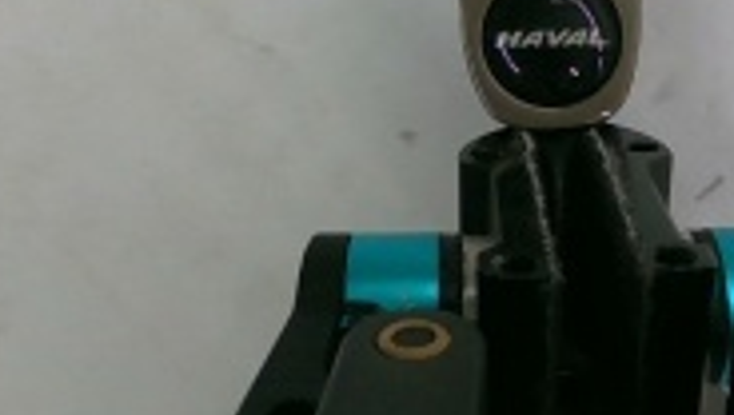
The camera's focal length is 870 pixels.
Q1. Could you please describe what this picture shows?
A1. A black gripper with teal cylindrical parts is at the bottom of the view, with a beige object bearing a round black emblem at its tip, against a pale grey surface with a few dark marks.

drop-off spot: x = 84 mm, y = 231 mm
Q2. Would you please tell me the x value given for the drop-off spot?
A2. The x value given for the drop-off spot is 84 mm.

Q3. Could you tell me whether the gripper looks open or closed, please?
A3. It looks closed or nearly closed.

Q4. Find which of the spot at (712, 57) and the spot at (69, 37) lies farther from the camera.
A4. spot at (69, 37)

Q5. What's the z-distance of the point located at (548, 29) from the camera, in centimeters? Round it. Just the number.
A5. 9

